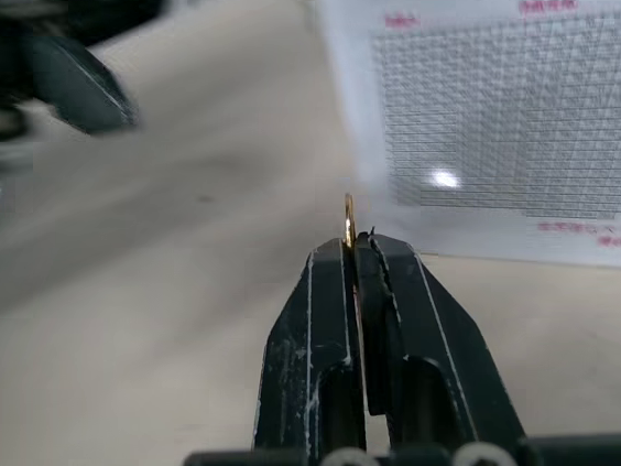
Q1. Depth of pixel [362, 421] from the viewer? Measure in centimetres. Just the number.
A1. 6.2

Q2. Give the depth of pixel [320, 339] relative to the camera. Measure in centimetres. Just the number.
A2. 6.4

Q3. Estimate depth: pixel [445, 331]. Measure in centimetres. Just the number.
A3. 6.4

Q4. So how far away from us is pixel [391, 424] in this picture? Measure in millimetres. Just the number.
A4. 67

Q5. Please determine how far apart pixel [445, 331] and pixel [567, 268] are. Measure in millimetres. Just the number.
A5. 157

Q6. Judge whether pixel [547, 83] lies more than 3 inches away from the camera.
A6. Yes.

